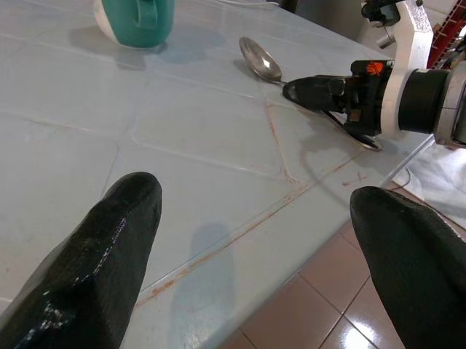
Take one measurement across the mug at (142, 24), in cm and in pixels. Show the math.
Actual size ≈ 7.1 cm
Opposite edges: (97, 24), (172, 24)
Apparent size = 172 - 97 = 75 px
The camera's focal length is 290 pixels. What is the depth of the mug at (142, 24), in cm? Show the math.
Depth = focal length × actual size / apparent size = 290 × 7.1 / 75 = 27.5 cm
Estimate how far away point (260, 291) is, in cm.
14.2
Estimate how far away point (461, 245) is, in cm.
6.3
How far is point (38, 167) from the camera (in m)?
0.163
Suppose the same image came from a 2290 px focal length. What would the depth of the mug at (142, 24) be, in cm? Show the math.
Depth = focal length × actual size / apparent size = 2290 × 7.1 / 75 = 216.8 cm
